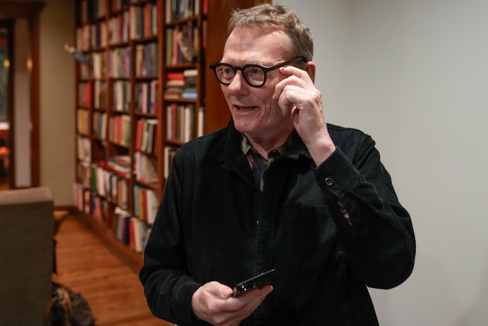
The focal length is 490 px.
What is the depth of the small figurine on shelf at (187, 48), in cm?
329.7
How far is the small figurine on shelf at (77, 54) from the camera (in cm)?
549.6
